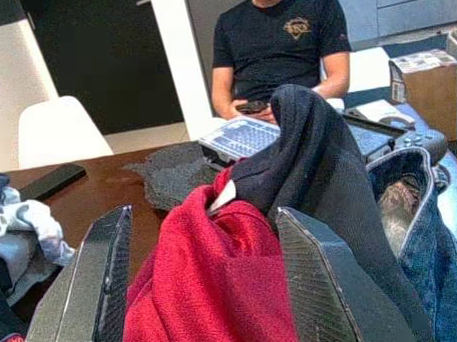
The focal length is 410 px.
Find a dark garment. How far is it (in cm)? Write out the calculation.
Position in the image: (275, 45)
Endpoints: (213, 59), (346, 31)
Span in pixels = √((346 - 213)² + (59 - 31)²) = 136 px
Physical span ≈ 42.5 cm
Depth = focal length × physical span / span in pixels = 410 × 42.5 / 136 = 128.1 cm
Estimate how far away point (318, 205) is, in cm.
21.1
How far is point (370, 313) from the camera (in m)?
0.07
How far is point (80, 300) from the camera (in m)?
0.08
